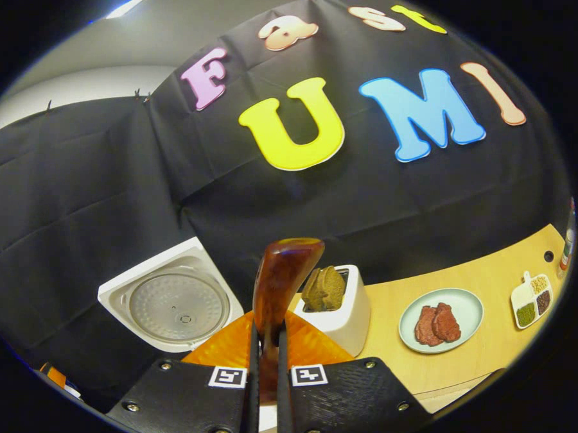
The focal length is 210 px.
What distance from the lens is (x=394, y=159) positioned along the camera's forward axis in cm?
51.5

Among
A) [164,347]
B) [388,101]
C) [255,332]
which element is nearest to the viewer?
[255,332]

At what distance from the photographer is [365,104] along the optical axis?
1.599 ft

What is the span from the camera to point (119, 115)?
2.349 ft

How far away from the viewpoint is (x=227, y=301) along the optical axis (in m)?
0.35

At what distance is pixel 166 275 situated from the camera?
28.1cm

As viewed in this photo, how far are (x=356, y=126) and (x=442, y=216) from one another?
1.299 ft

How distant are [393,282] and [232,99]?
0.90 metres

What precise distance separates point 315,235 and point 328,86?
56.3 cm

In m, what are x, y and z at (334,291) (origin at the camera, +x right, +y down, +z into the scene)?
(0.093, 0.164, 0.369)

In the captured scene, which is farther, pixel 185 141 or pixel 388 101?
pixel 185 141

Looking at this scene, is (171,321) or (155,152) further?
(155,152)

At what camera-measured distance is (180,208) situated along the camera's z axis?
0.96m

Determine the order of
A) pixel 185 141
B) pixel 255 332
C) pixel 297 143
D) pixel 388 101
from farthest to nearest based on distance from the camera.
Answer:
pixel 185 141
pixel 297 143
pixel 388 101
pixel 255 332

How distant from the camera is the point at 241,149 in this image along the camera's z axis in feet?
2.30

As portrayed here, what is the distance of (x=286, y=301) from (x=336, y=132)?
1.896 feet

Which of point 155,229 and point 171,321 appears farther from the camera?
point 155,229

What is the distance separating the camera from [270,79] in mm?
556

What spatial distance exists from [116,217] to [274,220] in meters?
0.77

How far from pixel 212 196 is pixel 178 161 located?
0.936 ft

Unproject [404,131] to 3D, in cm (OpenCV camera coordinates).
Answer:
(33.6, -27.3, 46.9)

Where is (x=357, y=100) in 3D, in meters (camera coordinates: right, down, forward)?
(0.212, -0.387, 0.490)

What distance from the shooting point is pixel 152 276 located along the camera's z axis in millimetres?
265
